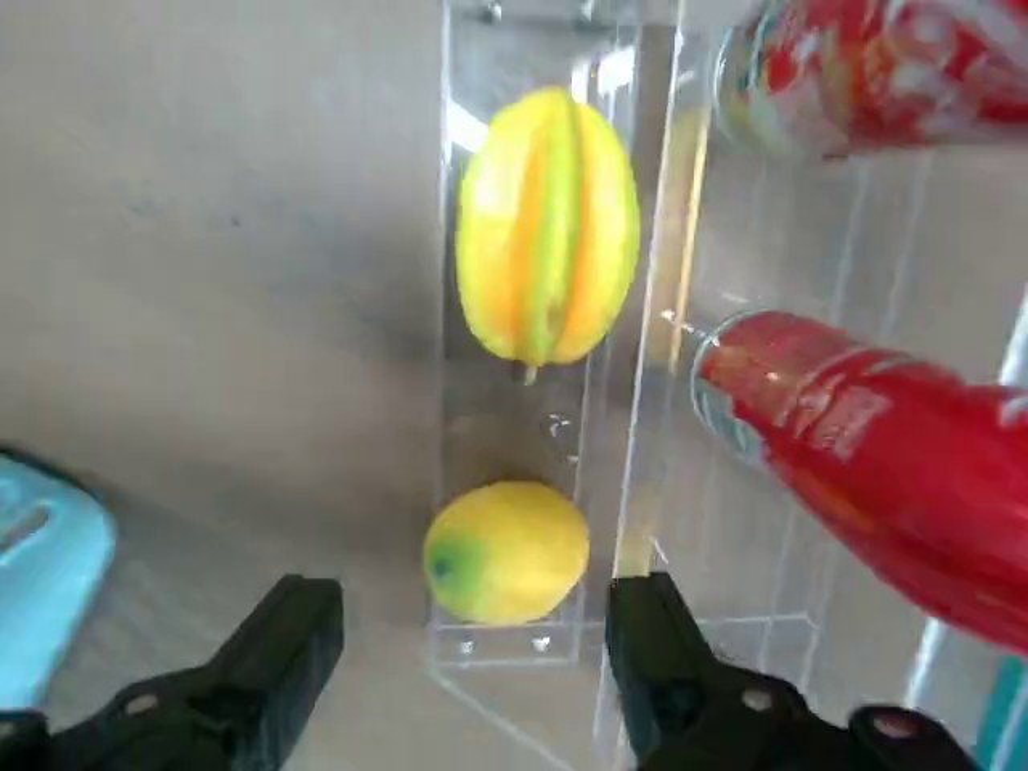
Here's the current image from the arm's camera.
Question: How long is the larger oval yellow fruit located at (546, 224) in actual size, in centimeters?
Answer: 10.2

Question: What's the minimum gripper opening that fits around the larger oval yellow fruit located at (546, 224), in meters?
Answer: 0.071

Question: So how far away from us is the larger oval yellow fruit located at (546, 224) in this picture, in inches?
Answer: 8.6

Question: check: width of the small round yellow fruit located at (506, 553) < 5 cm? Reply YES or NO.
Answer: NO

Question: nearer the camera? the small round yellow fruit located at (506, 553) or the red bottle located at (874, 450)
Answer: red bottle

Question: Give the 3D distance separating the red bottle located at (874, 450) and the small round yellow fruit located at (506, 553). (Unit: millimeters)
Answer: 152

